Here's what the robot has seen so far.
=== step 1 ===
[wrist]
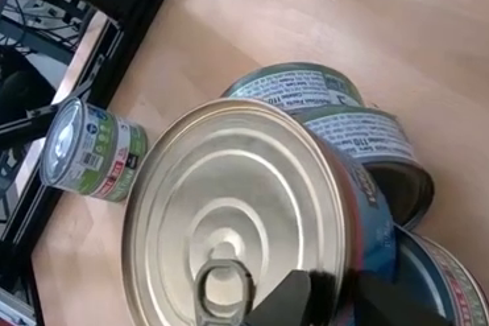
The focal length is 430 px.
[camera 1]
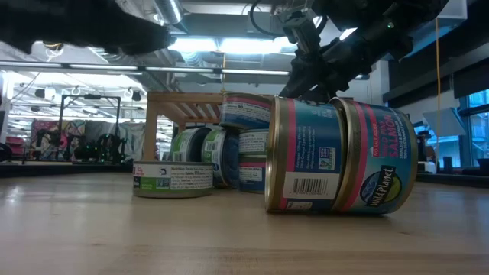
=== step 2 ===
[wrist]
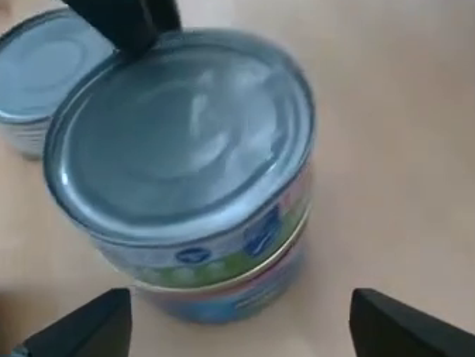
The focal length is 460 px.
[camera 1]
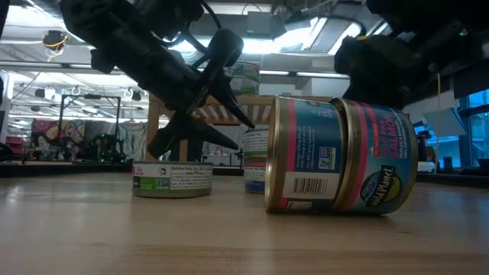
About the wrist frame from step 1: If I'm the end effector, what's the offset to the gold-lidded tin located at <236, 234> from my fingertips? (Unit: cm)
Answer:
left by 2.6cm, then up by 1.0cm, then forward by 1.7cm
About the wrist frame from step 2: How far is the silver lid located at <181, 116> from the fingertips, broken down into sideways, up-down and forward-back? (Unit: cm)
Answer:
left by 1.6cm, then up by 4.0cm, then forward by 5.6cm
